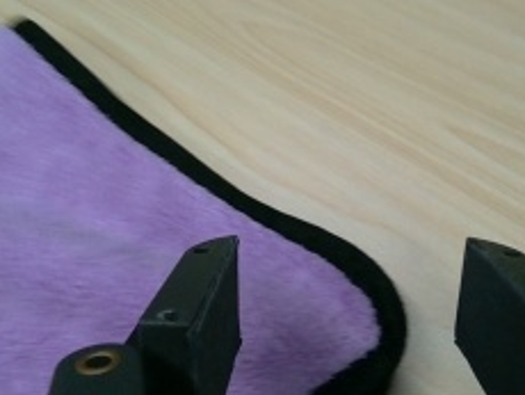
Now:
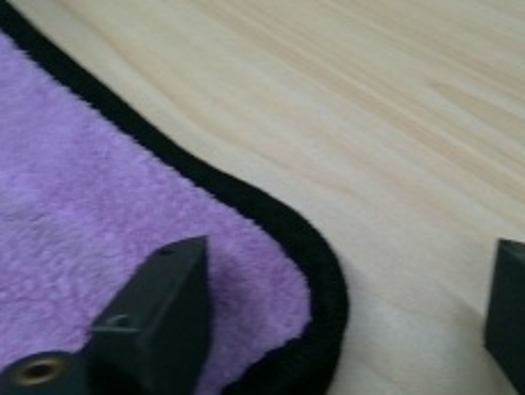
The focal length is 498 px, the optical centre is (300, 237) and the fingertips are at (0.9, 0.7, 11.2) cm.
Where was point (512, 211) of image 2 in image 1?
out of view
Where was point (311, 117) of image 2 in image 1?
[350, 162]
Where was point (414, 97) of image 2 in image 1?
[436, 141]
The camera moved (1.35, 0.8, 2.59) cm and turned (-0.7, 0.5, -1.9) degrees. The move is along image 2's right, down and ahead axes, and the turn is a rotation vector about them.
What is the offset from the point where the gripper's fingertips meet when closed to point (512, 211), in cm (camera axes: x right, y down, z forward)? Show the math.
Match in image 1: out of view, so can't triangulate
Depth ≈ 12.5 cm
Right of the camera = (x − centre x) × depth / focal length = (512 − 300) × 12.5 / 498 = 5.3 cm
Down from the camera = (y − centre y) × depth / focal length = (211 − 237) × 12.5 / 498 = -0.7 cm
Offset = (right, down, depth) − fingertips = (5.3, -0.7, 12.5) − (0.9, 0.7, 11.2) = (4.4, -1.4, 1.3) cm
Is that point where the fingertips would close? no
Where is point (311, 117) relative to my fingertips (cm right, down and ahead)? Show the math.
Match in image 1: (350, 162)
Lens distortion: small
Corrected for the turn = (350, 162) rotated by (0.7, -0.5, 1.9) degrees = (348, 157)
Shift in y = 157 − 117 = 40 px
Pixels from centre = 157 − 237 = -80 px
Depth = (focal length × move down − pixels from centre × move ahead) / shift = (498 × 0.8 − (-80) × 2.59) / 40 = (398.4 − (-207.2)) / 40 = 605.6 / 40 = 15.1 cm
Right of the camera = (x − centre x) × depth / focal length = (311 − 300) × 15.1 / 498 = 0.3 cm
Down from the camera = (y − centre y) × depth / focal length = (117 − 237) × 15.1 / 498 = -3.6 cm
Offset = (right, down, depth) − fingertips = (0.3, -3.6, 15.1) − (0.9, 0.7, 11.2) = (-0.6, -4.3, 3.9) cm
Is that point where the fingertips would close? no
